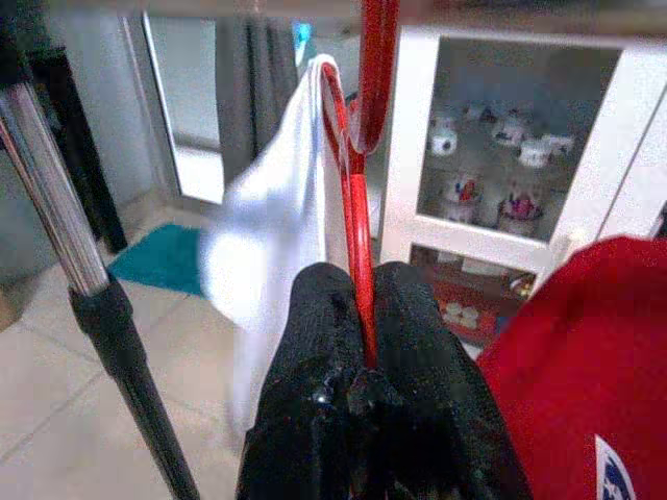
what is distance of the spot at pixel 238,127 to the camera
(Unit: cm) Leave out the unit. 106.2
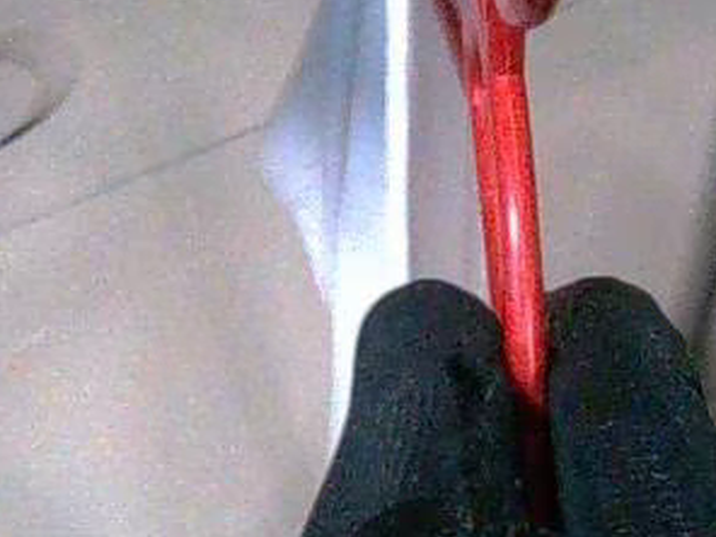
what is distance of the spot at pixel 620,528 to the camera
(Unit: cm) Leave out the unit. 6.3
